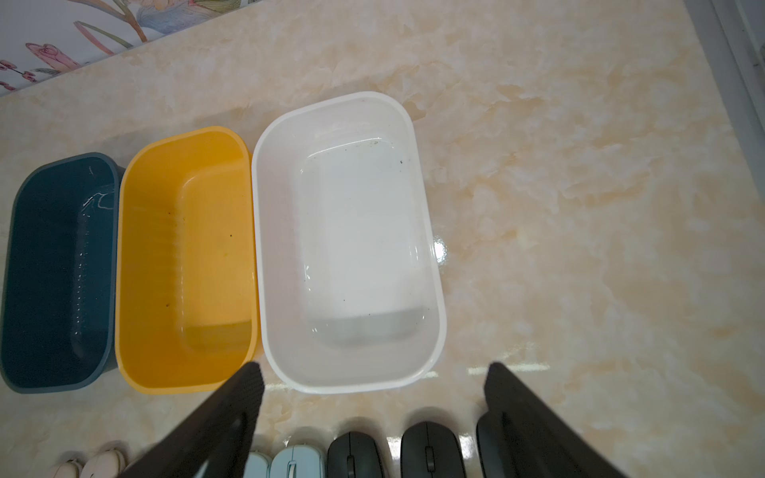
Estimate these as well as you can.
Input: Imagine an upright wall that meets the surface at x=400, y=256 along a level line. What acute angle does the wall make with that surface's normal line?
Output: 1 deg.
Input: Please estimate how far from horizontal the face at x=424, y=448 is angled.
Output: 24 deg.
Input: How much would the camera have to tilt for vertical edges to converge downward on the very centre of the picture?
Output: 12 deg.
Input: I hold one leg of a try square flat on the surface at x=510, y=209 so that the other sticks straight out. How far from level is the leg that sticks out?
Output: 90 deg.
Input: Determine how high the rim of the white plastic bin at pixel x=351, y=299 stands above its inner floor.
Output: 0.064 meters.
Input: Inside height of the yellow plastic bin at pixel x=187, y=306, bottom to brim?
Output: 0.063 meters.
